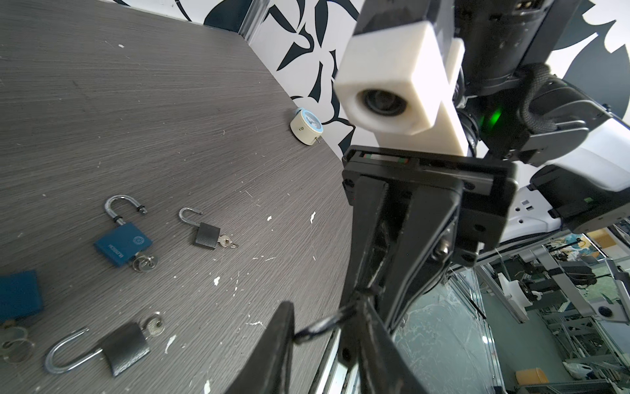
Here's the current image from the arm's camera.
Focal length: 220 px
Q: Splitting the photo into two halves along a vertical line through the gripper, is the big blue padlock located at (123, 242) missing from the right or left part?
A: right
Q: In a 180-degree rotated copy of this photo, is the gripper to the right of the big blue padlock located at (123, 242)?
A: no
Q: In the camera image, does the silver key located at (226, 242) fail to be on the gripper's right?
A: yes
